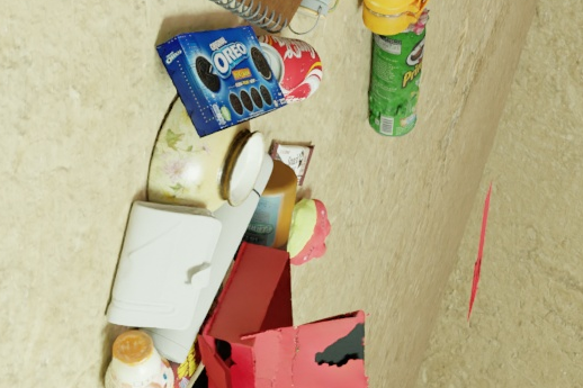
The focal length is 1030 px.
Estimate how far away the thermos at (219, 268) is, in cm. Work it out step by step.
Opposite edges: (267, 154), (164, 359)
Physical span parallel to the image plane ≈ 22.4 cm
Span in the image = √((267 - 164)² + (359 - 154)²) = 229 px
Distance from the camera = focal length · physical span / span in the image = 1030 · 22.4 / 229 = 100.8 cm
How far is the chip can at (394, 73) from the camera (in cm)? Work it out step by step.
Opposite edges: (423, 12), (410, 131)
Physical span parallel to the image plane ≈ 16.6 cm
Span in the image = √((423 - 410)² + (131 - 12)²) = 120 px
Distance from the camera = focal length · physical span / span in the image = 1030 · 16.6 / 120 = 142.5 cm
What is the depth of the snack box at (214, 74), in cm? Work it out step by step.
Opposite edges: (173, 84), (269, 47)
Physical span parallel to the image plane ≈ 8.7 cm
Span in the image = √((269 - 173)² + (84 - 47)²) = 103 px
Distance from the camera = focal length · physical span / span in the image = 1030 · 8.7 / 103 = 87.0 cm
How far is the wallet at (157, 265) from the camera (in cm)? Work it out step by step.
Opposite edges: (176, 205), (147, 328)
Physical span parallel to the image plane ≈ 11.1 cm
Span in the image = √((176 - 147)² + (328 - 205)²) = 126 px
Distance from the camera = focal length · physical span / span in the image = 1030 · 11.1 / 126 = 90.7 cm
